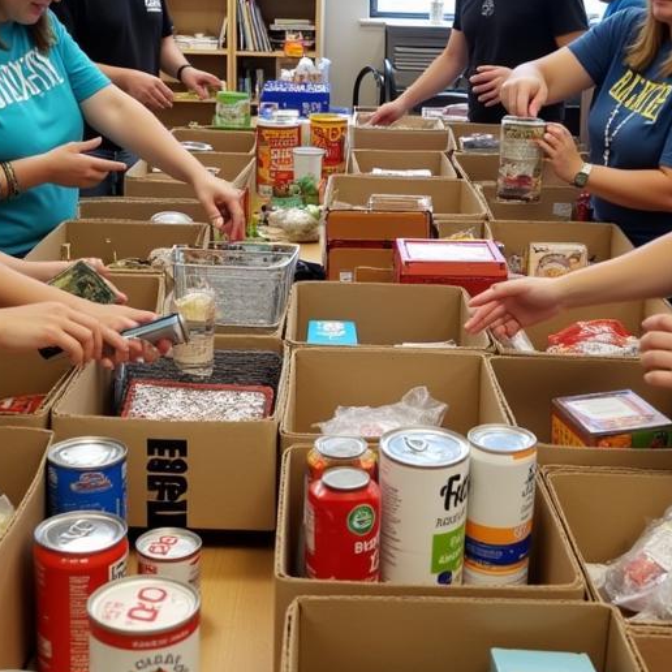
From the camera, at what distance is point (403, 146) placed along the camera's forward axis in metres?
3.53

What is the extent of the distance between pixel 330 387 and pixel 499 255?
541mm

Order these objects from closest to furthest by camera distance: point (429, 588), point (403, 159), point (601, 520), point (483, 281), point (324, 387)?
point (429, 588) < point (601, 520) < point (324, 387) < point (483, 281) < point (403, 159)

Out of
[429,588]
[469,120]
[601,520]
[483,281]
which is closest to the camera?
[429,588]

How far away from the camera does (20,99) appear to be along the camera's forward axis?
229 centimetres

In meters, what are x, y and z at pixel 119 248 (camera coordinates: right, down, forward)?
(-0.47, -0.19, 2.41)

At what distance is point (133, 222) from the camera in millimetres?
2447

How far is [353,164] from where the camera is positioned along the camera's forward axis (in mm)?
3251

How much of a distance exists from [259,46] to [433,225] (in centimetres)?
514

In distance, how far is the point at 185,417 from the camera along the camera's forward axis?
4.71ft

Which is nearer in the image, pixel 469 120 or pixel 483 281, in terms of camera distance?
pixel 483 281

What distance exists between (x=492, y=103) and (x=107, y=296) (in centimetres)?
232

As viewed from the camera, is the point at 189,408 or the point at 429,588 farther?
the point at 189,408

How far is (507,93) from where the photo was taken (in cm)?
269

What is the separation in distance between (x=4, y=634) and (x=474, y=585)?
1.54 feet

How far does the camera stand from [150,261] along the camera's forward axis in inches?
88.2

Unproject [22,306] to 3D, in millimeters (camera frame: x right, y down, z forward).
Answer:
(-407, -39, 1452)

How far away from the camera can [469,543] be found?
1186 millimetres

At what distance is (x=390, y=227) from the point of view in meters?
2.35

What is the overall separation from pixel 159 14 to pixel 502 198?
2020 millimetres

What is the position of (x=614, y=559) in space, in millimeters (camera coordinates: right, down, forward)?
(345, 276, 1419)

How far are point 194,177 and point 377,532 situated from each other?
1.49 meters

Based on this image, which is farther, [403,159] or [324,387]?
[403,159]
